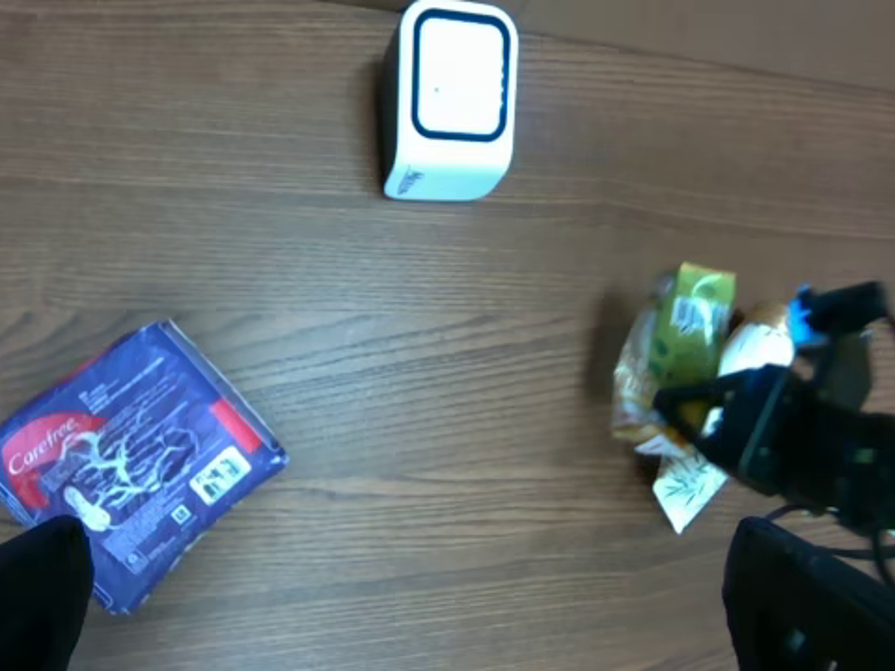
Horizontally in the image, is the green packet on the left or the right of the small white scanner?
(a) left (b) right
(b) right
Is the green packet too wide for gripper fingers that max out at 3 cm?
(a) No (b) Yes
(b) Yes
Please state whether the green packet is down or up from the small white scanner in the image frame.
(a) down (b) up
(a) down
